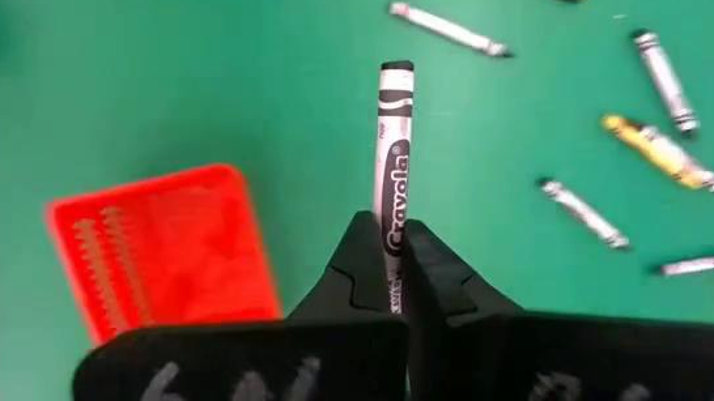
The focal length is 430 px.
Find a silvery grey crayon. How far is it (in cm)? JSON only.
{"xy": [655, 60], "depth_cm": 28.9}
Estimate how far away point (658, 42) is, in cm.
29.1
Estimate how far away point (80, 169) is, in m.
0.285
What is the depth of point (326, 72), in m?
0.284
